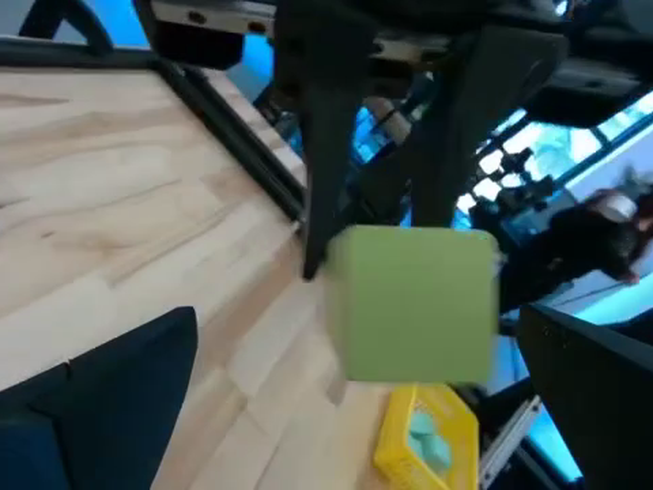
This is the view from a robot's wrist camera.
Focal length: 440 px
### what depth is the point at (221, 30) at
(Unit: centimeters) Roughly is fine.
17 centimeters

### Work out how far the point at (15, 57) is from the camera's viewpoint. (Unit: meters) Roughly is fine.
0.44 meters

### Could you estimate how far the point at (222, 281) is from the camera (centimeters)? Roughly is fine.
47 centimeters

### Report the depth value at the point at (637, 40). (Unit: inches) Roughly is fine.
6 inches

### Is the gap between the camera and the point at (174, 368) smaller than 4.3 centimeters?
no

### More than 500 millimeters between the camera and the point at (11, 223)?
no

